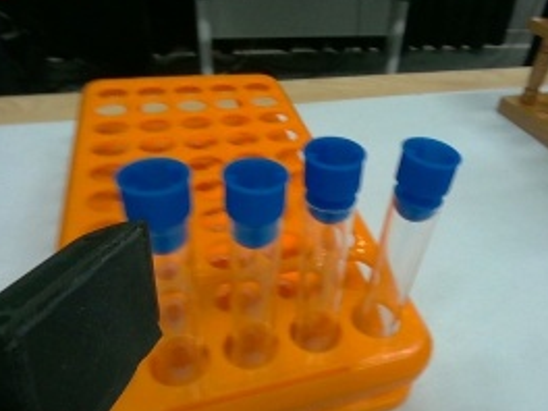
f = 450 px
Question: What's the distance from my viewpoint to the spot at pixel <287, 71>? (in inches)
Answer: 81.3 in.

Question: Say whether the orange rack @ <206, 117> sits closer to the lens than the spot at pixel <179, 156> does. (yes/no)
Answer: No.

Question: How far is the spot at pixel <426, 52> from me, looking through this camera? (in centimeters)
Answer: 239.9 cm.

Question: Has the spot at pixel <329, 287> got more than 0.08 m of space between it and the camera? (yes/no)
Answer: Yes.

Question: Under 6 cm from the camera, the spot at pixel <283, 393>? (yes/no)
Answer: No.

